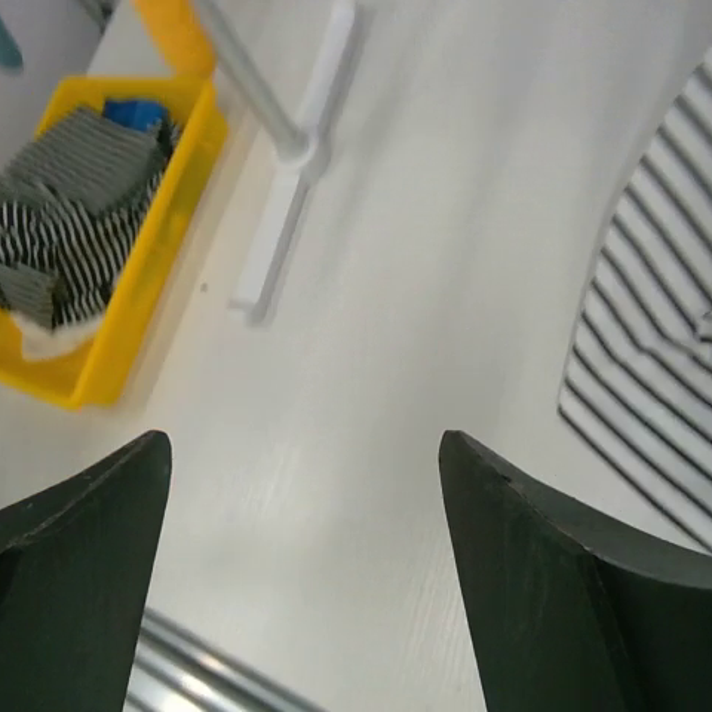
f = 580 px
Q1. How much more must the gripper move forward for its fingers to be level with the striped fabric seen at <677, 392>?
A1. approx. 16.4 centimeters

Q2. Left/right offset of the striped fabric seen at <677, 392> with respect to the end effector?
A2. 25.8 centimeters to the right

